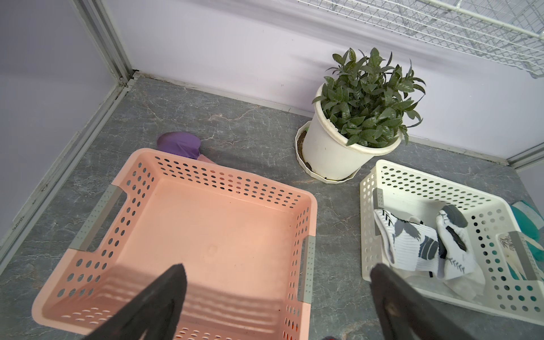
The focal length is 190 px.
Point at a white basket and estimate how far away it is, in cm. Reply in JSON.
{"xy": [418, 193], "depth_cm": 42.6}
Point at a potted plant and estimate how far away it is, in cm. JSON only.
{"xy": [363, 102], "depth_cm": 32.5}
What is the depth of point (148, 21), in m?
0.403
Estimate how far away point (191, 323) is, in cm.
27.3
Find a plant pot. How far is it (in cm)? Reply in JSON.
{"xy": [333, 159], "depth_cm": 36.4}
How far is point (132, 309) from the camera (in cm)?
6.5
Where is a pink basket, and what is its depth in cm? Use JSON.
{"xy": [206, 216], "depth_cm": 34.6}
